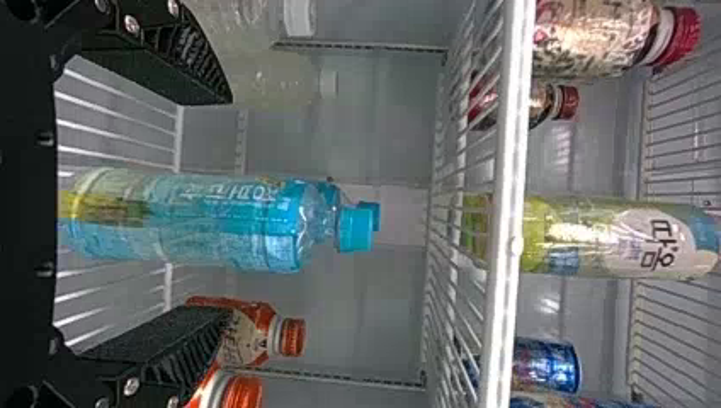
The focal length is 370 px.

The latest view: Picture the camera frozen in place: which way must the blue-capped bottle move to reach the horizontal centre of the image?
Right
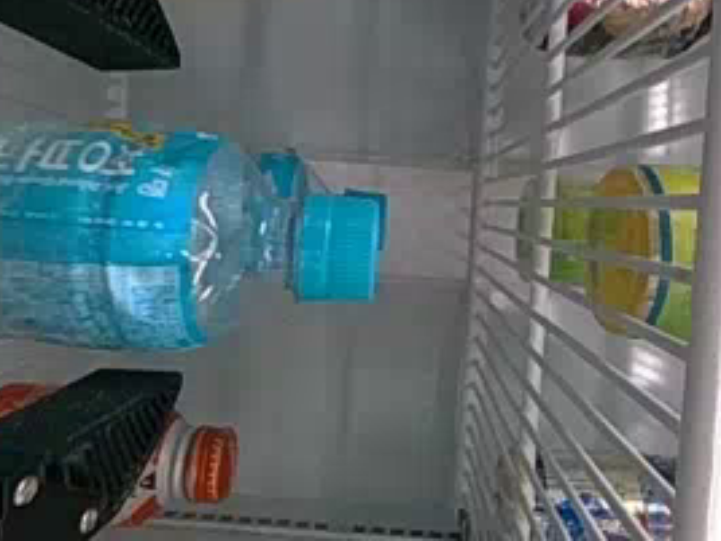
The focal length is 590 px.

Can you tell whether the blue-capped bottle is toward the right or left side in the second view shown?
Left
